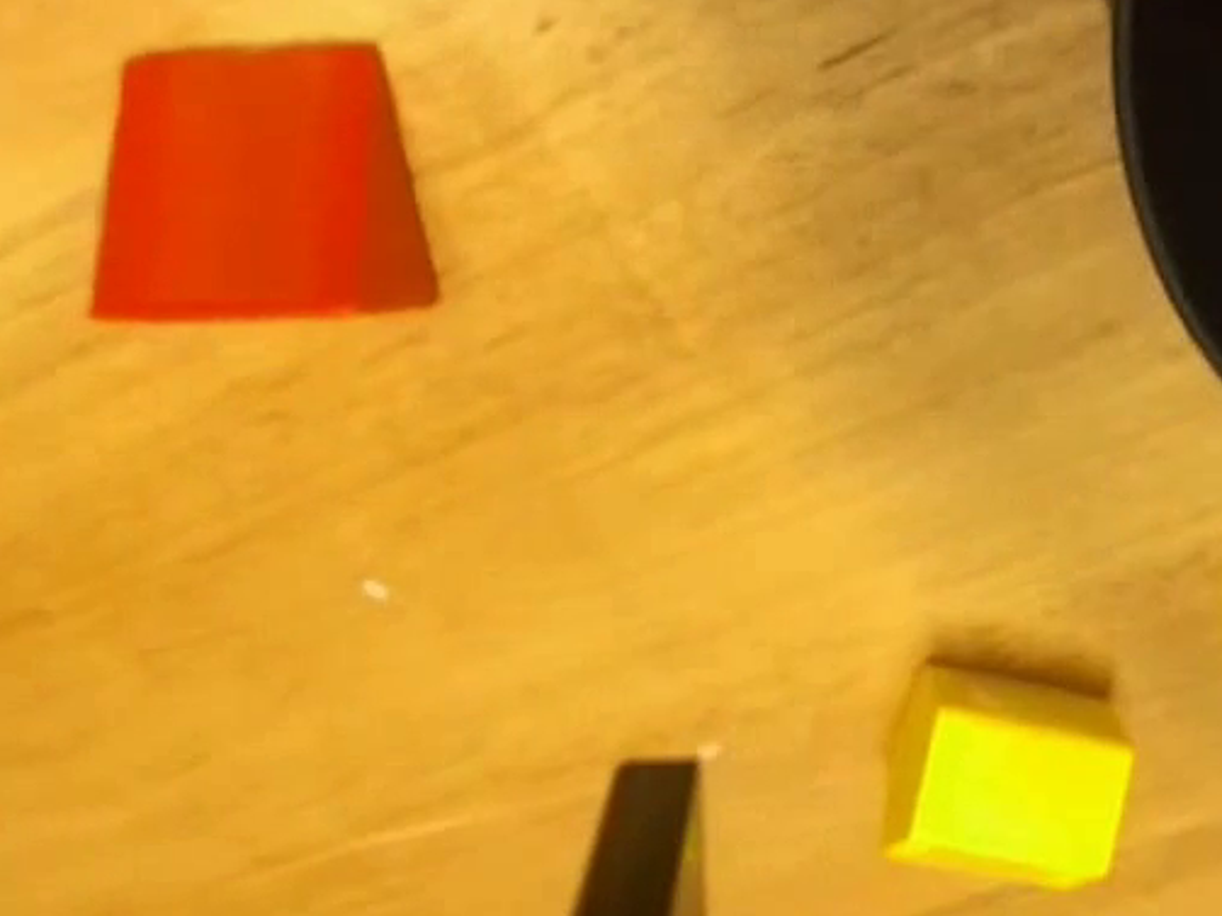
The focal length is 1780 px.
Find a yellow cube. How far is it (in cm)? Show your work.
Pixel: (1006, 793)
Endpoints: (991, 873), (1024, 682)
Size in pixels = sqrt((1024 - 991)^2 + (873 - 682)^2) = 194 px
Real size: about 3.8 cm
Distance from the camera = focal length * real size / size in pixels = 1780 * 3.8 / 194 = 34.9 cm
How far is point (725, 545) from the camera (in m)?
0.342
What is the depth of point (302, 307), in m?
0.261
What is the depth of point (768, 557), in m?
0.344
